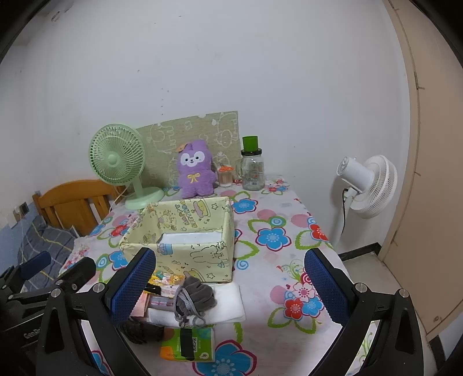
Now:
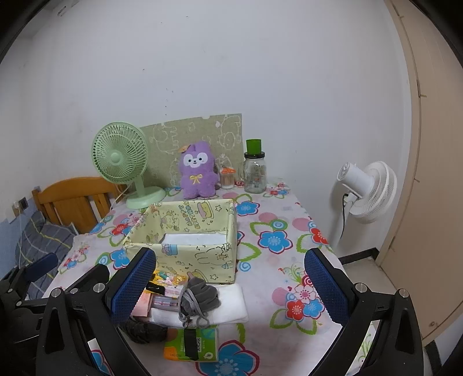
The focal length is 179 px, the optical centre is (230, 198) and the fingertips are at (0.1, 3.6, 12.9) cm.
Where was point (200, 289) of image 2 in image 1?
[195, 288]
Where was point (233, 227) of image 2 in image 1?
[229, 225]
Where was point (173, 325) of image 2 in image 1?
[169, 325]
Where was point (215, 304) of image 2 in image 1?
[210, 303]
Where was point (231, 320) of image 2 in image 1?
[228, 319]
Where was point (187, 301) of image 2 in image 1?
[182, 301]
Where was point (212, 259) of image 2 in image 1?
[208, 258]
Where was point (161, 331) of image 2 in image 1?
[158, 331]
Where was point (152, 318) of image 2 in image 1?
[149, 318]
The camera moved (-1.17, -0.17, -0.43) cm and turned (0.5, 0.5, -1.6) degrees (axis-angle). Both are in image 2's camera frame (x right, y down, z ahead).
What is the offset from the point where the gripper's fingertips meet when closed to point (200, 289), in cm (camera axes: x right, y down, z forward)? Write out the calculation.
In image 1: (195, 288)
Lens distortion: too large to triangulate
Depth ≈ 22.9 cm
Right of the camera ≈ -4.2 cm
Down from the camera ≈ 13.1 cm
From the fingertips = (right, down, depth) − fingertips = (-4.2, 13.1, 22.9) − (0.1, 3.6, 12.9) = (-4.3, 9.5, 10.0) cm
Is that point where the fingertips would close? no
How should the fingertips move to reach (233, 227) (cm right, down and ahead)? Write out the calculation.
In image 1: (229, 225)
Lens distortion: small
Corrected for the turn = (229, 225) rotated by (-0.5, -0.5, 1.6) degrees = (227, 227)
Shift in x = 227 − 233 = -6 px, too small to triangulate
Depth ≈ 31.4 cm
Right of the camera = (x − centre x) × depth / focal length = (233 − 230) × 31.4 / 179 = 0.5 cm
Down from the camera = (y − centre y) × depth / focal length = (227 − 198) × 31.4 / 179 = 5.1 cm
From the fingertips = (right, down, depth) − fingertips = (0.5, 5.1, 31.4) − (0.1, 3.6, 12.9) = (0.4, 1.5, 18.5) cm
Is that point where the fingertips would close? no
